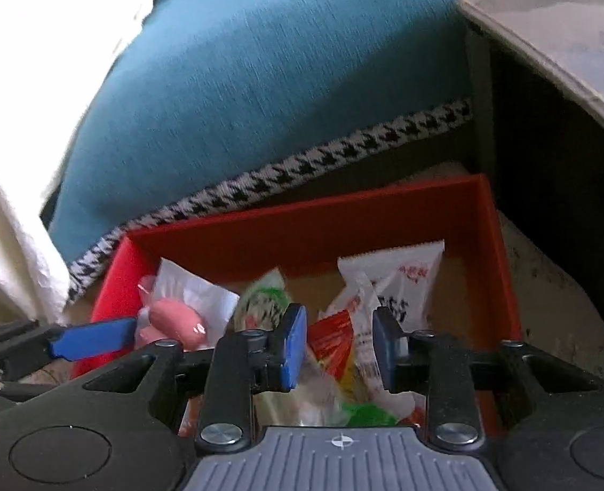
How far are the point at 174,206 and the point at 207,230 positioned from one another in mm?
37

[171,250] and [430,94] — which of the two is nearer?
[430,94]

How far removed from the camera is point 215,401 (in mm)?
69

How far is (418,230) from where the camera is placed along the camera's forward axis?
255 millimetres

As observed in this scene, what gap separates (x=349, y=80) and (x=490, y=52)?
105 millimetres

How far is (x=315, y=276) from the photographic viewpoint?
0.998ft

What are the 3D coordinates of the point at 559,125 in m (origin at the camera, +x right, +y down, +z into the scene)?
(0.142, -0.066, 0.181)

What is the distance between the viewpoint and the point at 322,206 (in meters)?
0.254

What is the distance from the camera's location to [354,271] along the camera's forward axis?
23.6 centimetres

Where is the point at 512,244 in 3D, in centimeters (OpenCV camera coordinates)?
(14.9, 0.0, 25.7)

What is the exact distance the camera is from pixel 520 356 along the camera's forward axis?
0.079 m

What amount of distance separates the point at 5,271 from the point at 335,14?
1.136 feet

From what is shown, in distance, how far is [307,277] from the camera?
30.6 centimetres

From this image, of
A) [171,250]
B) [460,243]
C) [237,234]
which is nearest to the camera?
[460,243]

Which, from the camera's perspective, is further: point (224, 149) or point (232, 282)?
point (232, 282)

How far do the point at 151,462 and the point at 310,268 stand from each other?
0.254 m

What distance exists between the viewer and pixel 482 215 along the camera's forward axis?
21.8 cm

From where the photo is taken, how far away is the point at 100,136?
0.914 feet

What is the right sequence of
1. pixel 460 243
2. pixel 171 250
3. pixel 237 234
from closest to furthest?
1. pixel 460 243
2. pixel 237 234
3. pixel 171 250

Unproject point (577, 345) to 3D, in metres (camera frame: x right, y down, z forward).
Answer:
(0.169, 0.065, 0.200)

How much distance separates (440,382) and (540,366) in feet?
0.085

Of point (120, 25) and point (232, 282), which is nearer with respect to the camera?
point (232, 282)

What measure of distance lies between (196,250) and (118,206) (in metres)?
0.074
